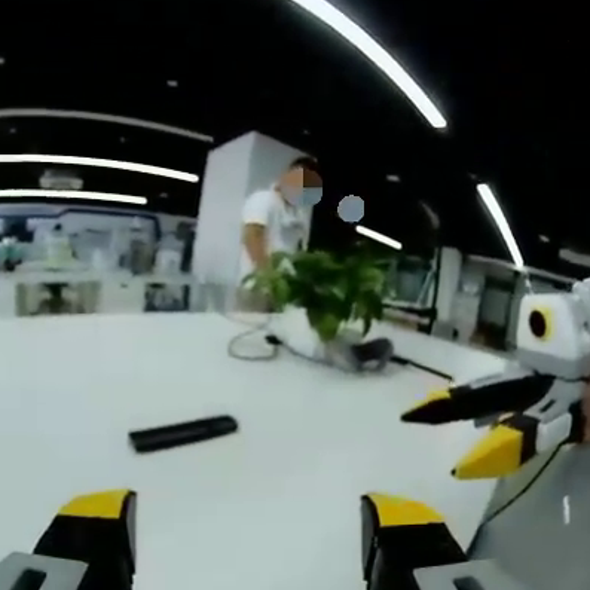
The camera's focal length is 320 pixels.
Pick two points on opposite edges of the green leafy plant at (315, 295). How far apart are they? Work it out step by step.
Real size ≈ 30.0 cm
Endpoints: (269, 299), (386, 291)
Apparent size = sqrt((386 - 269)^2 + (299 - 291)^2) = 117 px
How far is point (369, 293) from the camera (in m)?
0.734
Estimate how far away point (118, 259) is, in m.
3.462
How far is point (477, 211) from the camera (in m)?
3.193
